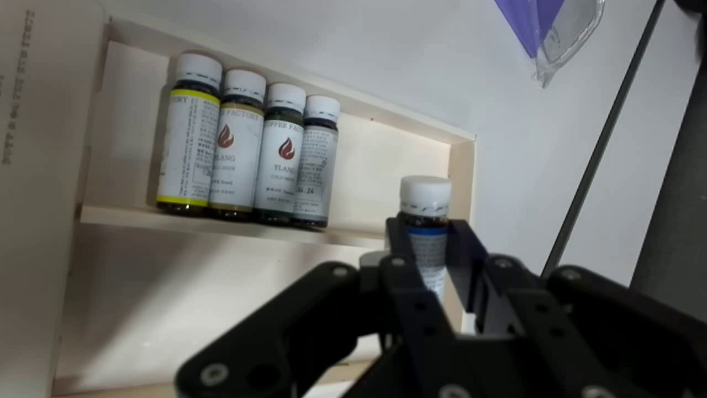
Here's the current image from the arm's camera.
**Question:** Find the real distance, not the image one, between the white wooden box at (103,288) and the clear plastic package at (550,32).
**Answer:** roughly 0.448 meters

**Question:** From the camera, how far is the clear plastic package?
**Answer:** roughly 0.418 meters

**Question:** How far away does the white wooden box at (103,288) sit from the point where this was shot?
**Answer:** roughly 0.196 meters

